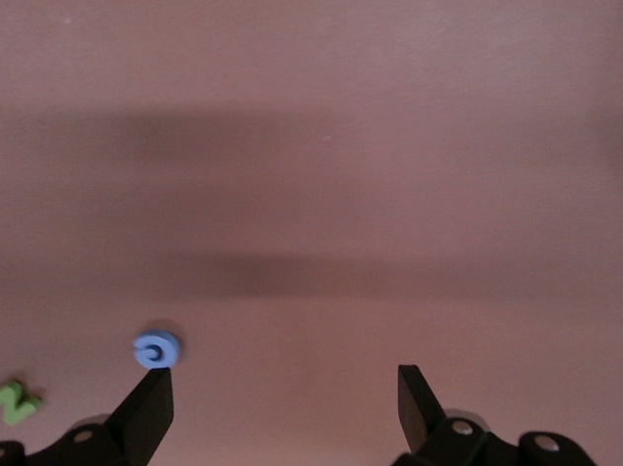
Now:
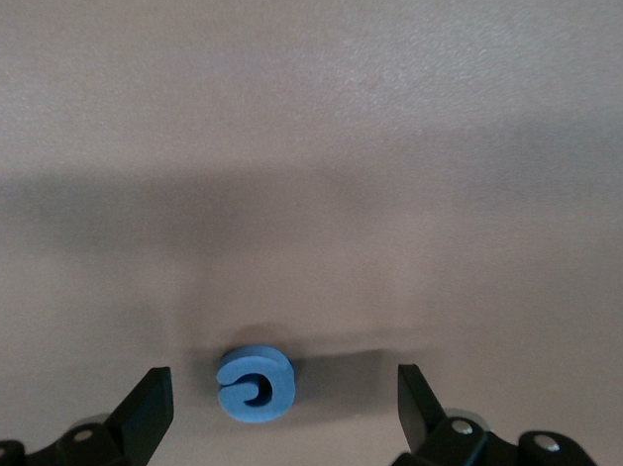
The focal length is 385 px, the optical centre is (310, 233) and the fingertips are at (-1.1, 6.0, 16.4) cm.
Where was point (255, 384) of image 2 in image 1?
[155, 350]
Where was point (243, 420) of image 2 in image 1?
[148, 368]
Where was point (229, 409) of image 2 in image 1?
[141, 361]
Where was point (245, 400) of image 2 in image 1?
[149, 357]
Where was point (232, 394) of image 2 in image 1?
[142, 354]
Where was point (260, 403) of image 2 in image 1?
[158, 360]
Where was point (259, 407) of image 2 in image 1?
[157, 362]
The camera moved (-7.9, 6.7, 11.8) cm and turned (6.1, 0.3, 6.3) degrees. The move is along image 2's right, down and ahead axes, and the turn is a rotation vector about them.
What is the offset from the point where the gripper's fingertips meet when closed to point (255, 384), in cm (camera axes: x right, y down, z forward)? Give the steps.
Same point in image 1: (155, 350)
Lens distortion: small
With the camera's turn undone = (155, 350) rotated by (-6.1, -0.3, -6.3) degrees = (163, 414)
Disparity in x = 163 - 255 = -92 px
Pixels from centre = 163 - 310 = -147 px
Depth = (focal length * move right - pixels from centre * move ahead) / disparity = (385 * (-7.9) - (-147) * 11.8) / (-92) = (-3041.5 - (-1734.6)) / (-92) = -1306.9 / (-92) = 14.2 cm
Right of the camera = (x - centre x) * depth / focal length = (255 - 310) * 14.2 / 385 = -2.0 cm
Down from the camera = (y - centre y) * depth / focal length = (384 - 233) * 14.2 / 385 = 5.6 cm
Offset = (right, down, depth) - fingertips = (-2.0, 5.6, 14.2) - (-1.1, 6.0, 16.4) = (-0.9, -0.4, -2.2) cm
If I closed now, would that point be between the fingertips? yes
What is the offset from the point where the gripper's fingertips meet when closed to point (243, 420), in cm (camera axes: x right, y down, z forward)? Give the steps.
Same point in image 1: (148, 368)
Lens distortion: small
With the camera's turn undone = (148, 368) rotated by (-6.1, -0.3, -6.3) degrees = (157, 435)
Disparity in x = 157 - 243 = -86 px
Pixels from centre = 157 - 310 = -153 px
Depth = (focal length * move right - pixels from centre * move ahead) / disparity = (385 * (-7.9) - (-153) * 11.8) / (-86) = (-3041.5 - (-1805.4)) / (-86) = -1236.1 / (-86) = 14.4 cm
Right of the camera ~ -2.5 cm
Down from the camera ~ 7.1 cm
Offset = (right, down, depth) - fingertips = (-2.5, 7.1, 14.4) - (-1.1, 6.0, 16.4) = (-1.4, 1.1, -2.0) cm
If I closed now, would that point be between the fingertips? yes
